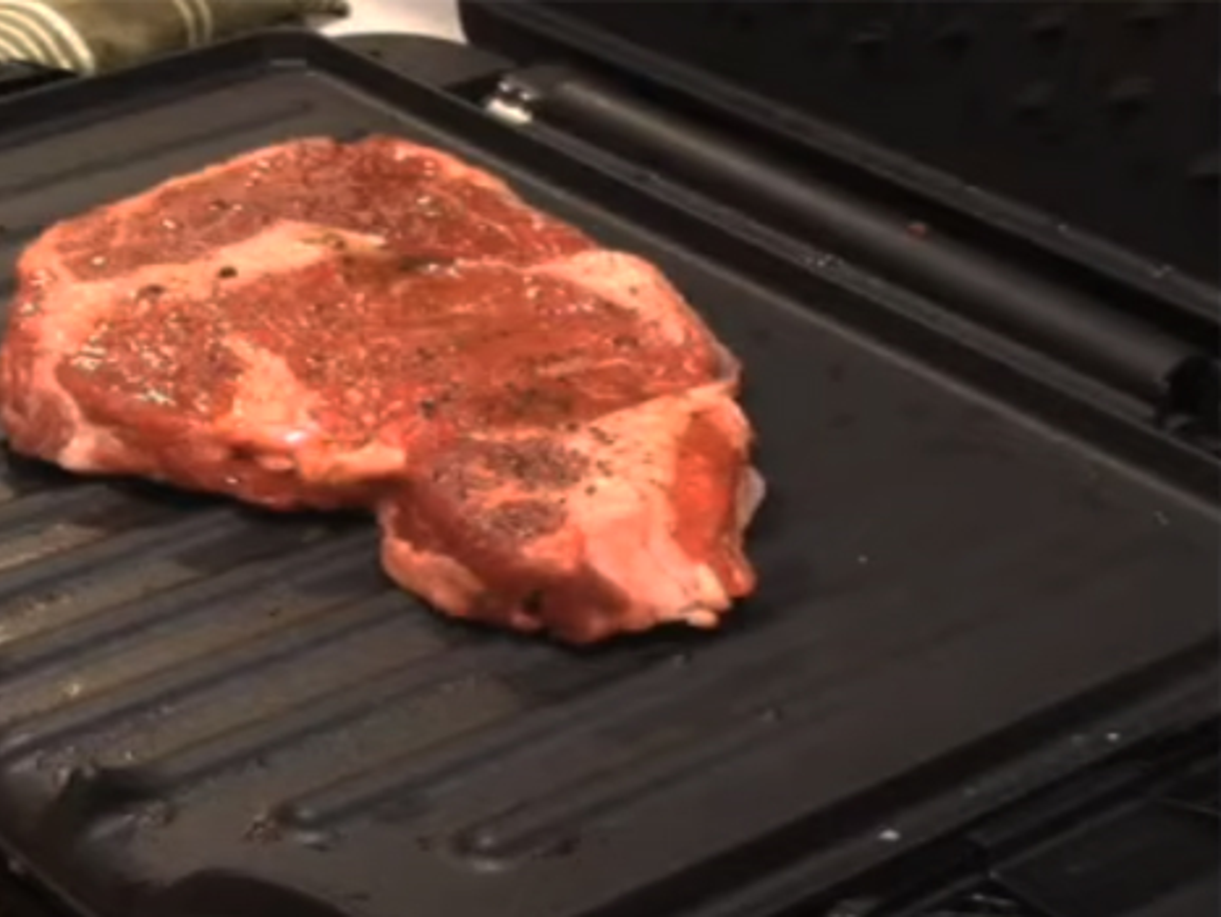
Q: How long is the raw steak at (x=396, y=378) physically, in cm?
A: 18.5
